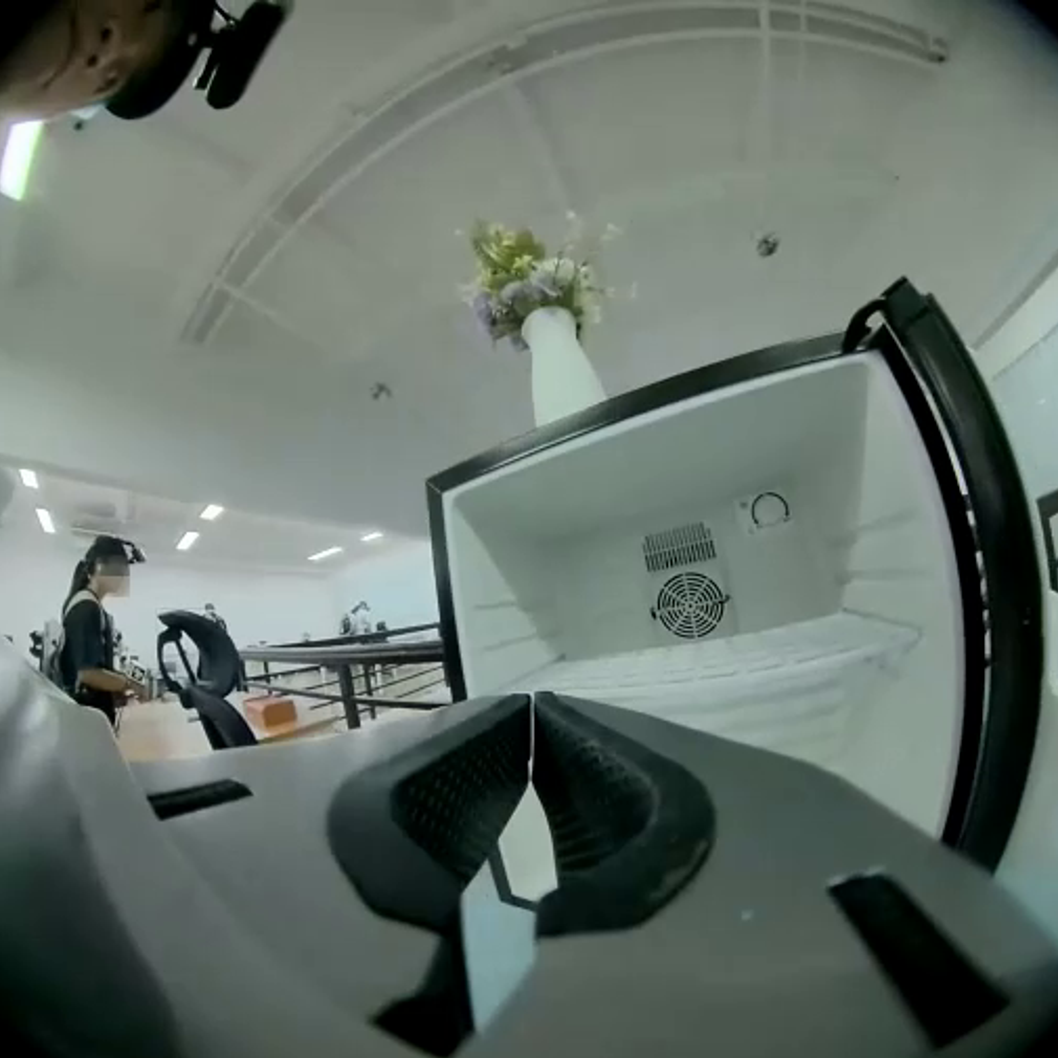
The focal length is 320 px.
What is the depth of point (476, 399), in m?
3.085
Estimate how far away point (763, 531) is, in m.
0.332
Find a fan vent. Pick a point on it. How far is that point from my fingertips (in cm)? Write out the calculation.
Where the fingertips would meet: at (515, 689), depth ≈ 10.7 cm
Fan vent: at (690, 606), depth ≈ 36.1 cm
Forward = object depth - fingertip depth = 36.1 - 10.7 = 25.4 cm
Right of the fingertips ≈ 19.7 cm
Down from the fingertips ≈ 2.8 cm
Distance = √(forward² + right² + down²) = √(25.4² + 19.7² + 2.8²) = 32.3 cm
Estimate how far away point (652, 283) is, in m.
1.974
